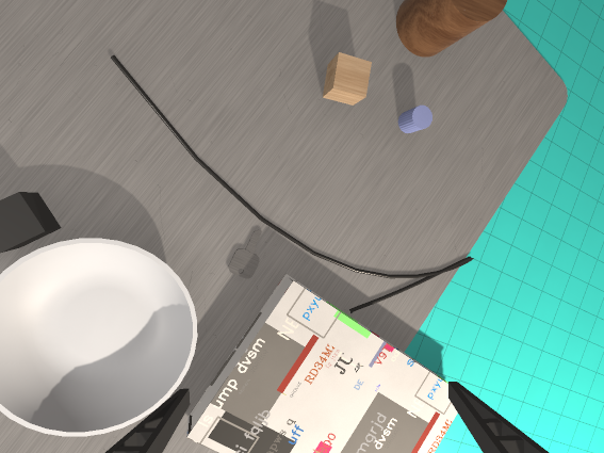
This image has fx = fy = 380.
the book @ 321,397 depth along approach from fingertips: 15.6 centimeters
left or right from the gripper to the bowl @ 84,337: Left
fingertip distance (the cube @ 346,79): 22.6 centimeters
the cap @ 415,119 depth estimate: 30.3 centimeters
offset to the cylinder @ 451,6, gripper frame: Right by 9.2 centimeters, up by 19.5 centimeters, forward by 14.5 centimeters
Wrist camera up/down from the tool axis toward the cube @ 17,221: Up
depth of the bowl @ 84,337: 26.1 centimeters
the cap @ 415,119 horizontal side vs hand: Right
